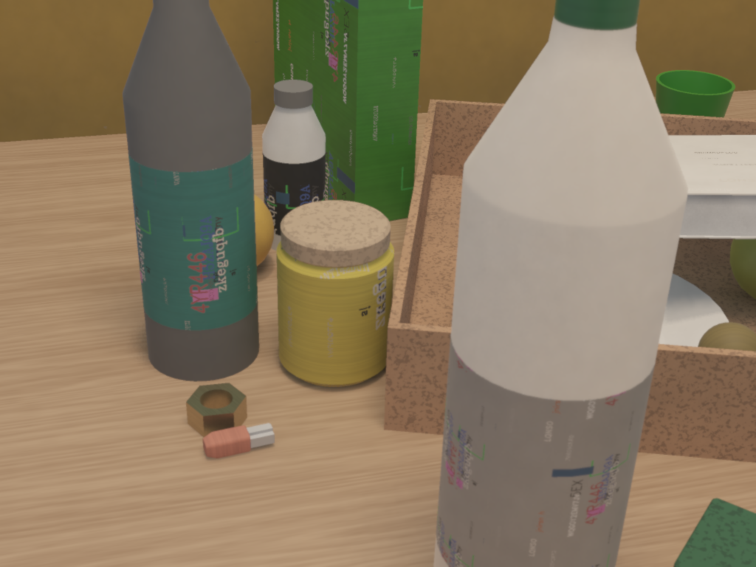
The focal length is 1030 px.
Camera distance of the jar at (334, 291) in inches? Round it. 25
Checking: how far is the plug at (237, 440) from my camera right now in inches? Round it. 24
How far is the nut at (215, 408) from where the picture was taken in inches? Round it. 26
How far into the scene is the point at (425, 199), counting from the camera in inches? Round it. 34
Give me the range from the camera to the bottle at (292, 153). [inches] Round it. 31
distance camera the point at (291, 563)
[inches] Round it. 21
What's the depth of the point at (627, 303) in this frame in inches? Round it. 15
